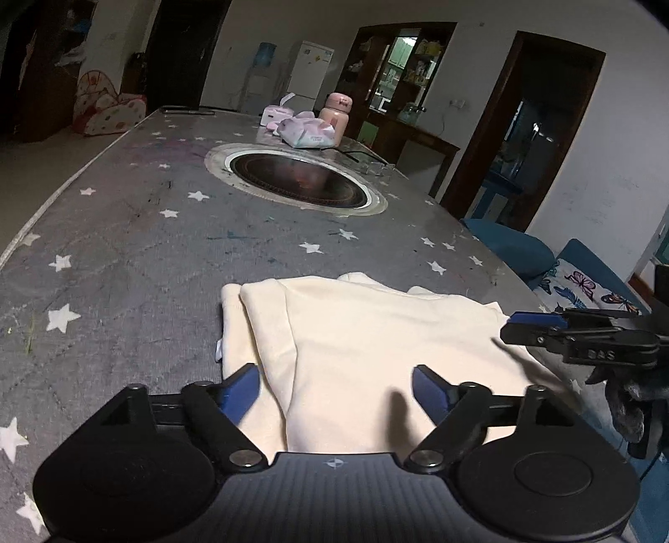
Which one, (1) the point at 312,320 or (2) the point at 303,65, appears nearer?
(1) the point at 312,320

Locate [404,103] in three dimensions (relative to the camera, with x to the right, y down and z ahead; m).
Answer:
(0.748, -2.123, 2.948)

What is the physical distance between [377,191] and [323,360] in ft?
1.524

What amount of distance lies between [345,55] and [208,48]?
206.6cm

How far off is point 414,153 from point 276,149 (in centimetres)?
260.7

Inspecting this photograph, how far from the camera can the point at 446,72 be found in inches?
90.45

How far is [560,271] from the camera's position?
1349 mm

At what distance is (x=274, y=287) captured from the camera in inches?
7.59

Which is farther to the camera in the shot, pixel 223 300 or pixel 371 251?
pixel 371 251

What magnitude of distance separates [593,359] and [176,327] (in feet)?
0.992

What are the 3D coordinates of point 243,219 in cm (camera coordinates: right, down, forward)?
(-9.7, -7.8, 31.0)

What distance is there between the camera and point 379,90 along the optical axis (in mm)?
3895

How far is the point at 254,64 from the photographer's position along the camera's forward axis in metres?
3.474

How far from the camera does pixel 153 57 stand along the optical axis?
2.725 meters

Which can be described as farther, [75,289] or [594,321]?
[594,321]

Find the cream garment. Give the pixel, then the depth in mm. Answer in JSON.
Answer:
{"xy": [367, 346], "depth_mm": 193}

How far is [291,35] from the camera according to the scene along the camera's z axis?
3.327 m

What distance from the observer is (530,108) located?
2.676 meters
